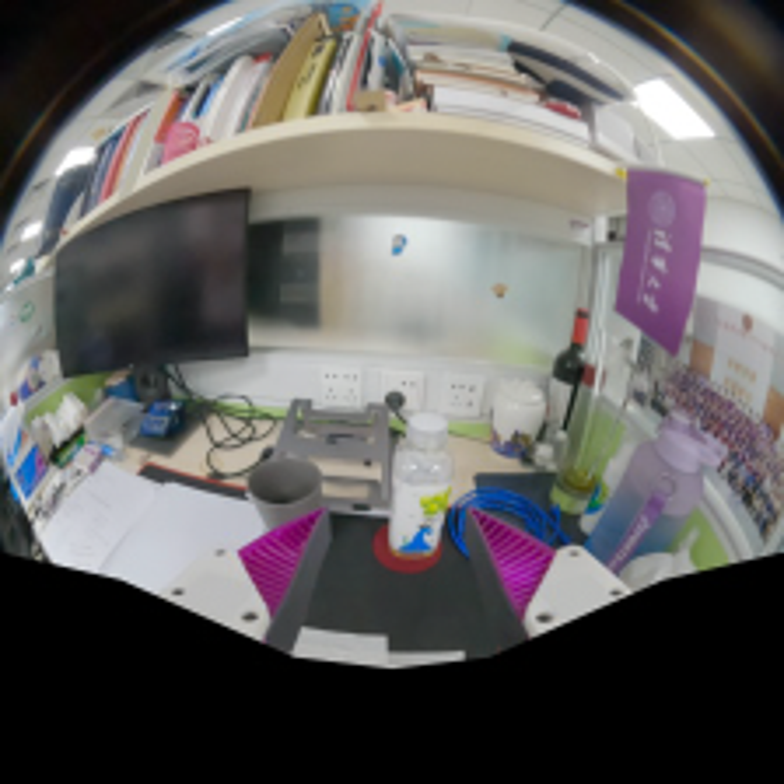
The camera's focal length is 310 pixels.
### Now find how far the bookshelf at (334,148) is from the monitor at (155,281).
Best guess: 41.5 cm.

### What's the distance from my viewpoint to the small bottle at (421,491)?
26.8 cm, roughly.

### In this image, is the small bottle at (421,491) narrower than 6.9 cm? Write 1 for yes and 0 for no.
1

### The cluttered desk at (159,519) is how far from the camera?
Its depth is about 31.8 cm.

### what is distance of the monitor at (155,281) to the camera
It's roughly 42.0 cm from the lens.

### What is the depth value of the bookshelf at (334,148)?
That's 28.7 cm.

